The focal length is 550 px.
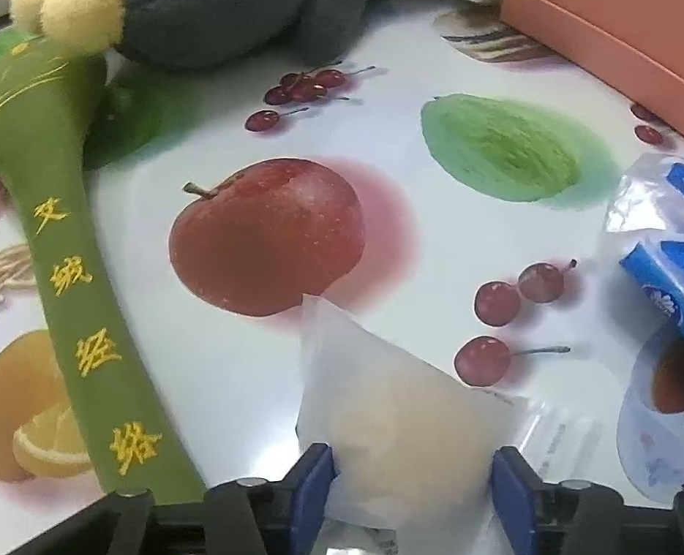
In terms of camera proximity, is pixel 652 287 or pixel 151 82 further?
pixel 151 82

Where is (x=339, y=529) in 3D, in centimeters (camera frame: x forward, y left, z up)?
(15.6, 0.2, -7.7)

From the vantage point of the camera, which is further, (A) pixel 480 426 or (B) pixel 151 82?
(B) pixel 151 82

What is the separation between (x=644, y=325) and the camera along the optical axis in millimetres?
192

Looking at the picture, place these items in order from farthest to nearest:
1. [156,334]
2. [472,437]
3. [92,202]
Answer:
[92,202], [156,334], [472,437]

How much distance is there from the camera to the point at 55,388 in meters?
0.193

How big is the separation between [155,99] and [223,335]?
7.10 inches

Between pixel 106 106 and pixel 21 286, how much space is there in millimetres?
137

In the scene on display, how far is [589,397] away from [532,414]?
23 mm

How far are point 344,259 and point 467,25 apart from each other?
229mm

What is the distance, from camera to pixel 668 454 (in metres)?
0.160

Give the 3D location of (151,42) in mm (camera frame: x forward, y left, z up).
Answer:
(251, 100, 121)

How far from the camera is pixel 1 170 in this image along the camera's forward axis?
23.6 centimetres

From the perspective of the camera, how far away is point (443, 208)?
9.31 inches

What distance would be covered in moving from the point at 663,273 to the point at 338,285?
0.122 m

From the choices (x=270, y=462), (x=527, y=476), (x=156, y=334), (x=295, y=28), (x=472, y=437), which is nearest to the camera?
(x=527, y=476)

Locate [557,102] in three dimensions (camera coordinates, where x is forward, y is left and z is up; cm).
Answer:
(28.7, -12.0, 10.4)

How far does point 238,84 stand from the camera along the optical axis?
311 millimetres

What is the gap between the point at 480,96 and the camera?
0.959ft

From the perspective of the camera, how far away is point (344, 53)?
12.88 inches

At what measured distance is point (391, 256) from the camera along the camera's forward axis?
22.3 cm

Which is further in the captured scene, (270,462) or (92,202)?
(92,202)

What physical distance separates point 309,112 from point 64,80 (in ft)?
0.455
